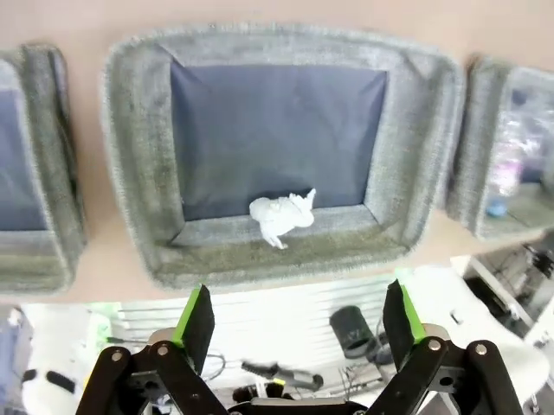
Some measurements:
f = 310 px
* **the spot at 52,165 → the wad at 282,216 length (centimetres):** 22
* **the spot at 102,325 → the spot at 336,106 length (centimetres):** 57
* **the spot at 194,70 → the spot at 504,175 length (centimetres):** 38
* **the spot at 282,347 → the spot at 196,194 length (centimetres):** 55
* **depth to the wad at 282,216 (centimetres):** 31
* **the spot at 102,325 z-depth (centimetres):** 52
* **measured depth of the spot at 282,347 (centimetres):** 72
